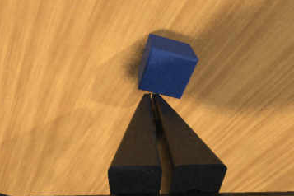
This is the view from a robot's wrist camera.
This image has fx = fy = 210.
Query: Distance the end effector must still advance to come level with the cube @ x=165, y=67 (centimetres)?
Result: 0.7 cm
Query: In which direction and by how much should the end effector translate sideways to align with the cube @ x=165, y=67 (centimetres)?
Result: right 0.8 cm
